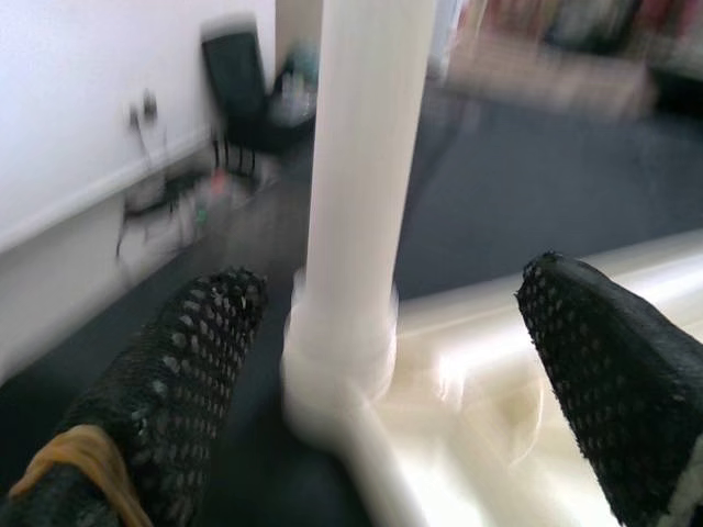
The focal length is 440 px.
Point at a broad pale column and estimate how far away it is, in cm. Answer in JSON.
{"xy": [341, 337], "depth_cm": 16.8}
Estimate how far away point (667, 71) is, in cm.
84.1
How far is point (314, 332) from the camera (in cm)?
17.0
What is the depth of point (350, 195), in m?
0.14
